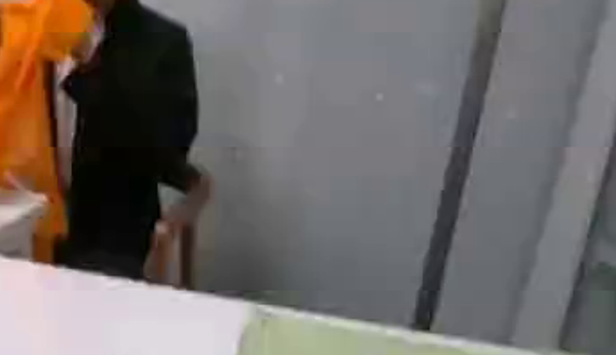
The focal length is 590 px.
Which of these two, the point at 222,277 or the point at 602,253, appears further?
the point at 222,277

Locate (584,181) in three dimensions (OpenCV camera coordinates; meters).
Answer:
(0.746, 0.018, 1.752)

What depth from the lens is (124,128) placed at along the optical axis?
1208 mm

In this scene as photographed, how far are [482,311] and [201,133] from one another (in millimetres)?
1094

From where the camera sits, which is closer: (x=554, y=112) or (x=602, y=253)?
(x=602, y=253)

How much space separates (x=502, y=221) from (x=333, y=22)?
814 mm

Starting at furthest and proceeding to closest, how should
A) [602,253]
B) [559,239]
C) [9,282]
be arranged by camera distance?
1. [559,239]
2. [602,253]
3. [9,282]

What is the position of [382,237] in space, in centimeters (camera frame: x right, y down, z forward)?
(23.4, 20.0, 198.8)

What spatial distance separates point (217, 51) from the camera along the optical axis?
189.3cm

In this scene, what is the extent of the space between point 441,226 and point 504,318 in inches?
14.83

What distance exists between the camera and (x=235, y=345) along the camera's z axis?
586 millimetres

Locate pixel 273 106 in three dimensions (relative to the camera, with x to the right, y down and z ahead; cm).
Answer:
(-11.9, -22.3, 192.0)

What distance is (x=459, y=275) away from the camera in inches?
78.71

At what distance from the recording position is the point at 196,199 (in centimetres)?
135.9

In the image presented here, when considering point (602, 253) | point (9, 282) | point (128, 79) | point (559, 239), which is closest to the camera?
point (9, 282)

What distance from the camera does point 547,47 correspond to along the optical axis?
187.6 centimetres

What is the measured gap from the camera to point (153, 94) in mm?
1211

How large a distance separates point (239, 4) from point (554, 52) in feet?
3.084

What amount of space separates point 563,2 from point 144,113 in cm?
128.8

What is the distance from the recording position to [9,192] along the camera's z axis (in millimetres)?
956

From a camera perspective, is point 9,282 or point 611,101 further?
point 611,101

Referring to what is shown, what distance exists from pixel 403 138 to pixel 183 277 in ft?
2.852

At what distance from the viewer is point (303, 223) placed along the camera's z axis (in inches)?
78.07
